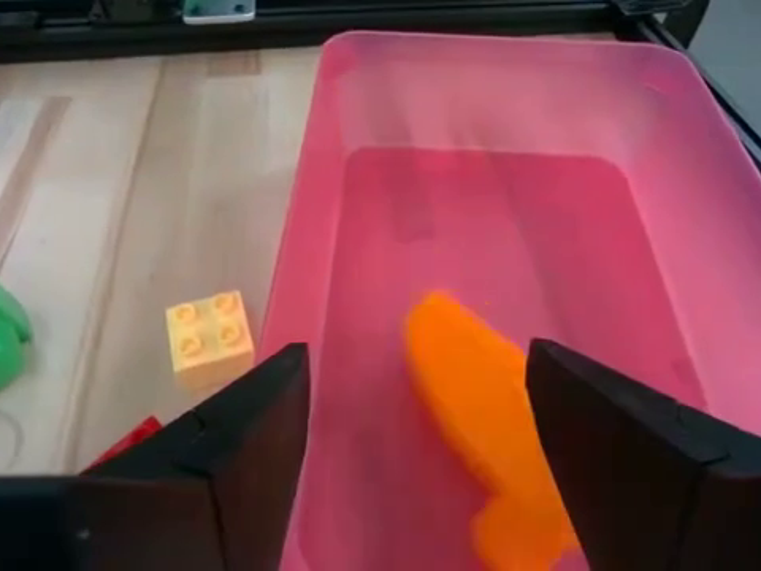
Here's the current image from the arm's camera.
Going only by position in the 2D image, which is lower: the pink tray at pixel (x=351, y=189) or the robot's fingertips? the robot's fingertips
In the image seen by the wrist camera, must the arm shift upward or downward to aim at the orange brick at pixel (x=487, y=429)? down
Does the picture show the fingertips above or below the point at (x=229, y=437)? above
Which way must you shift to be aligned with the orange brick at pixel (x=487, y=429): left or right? right
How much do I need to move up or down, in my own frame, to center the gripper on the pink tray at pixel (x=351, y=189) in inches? 0.1 inches up
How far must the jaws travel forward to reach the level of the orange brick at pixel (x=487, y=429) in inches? 2.0 inches
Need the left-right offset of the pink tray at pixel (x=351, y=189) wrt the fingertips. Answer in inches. 1.1 inches to the left
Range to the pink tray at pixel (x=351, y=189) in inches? 11.3 inches
